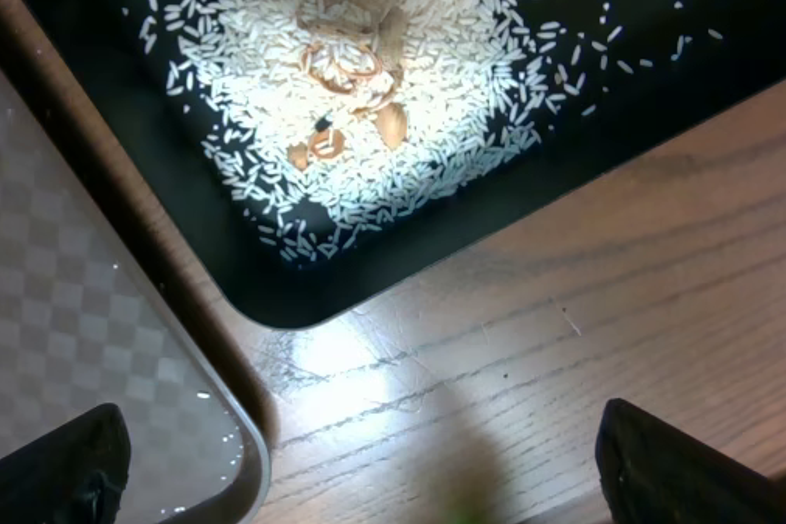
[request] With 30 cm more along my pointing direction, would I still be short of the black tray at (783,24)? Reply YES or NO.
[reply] NO
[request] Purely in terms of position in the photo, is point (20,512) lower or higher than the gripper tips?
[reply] lower
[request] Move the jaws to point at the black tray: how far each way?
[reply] right: 15.5 cm and up: 7.4 cm
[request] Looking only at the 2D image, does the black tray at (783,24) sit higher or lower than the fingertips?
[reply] higher
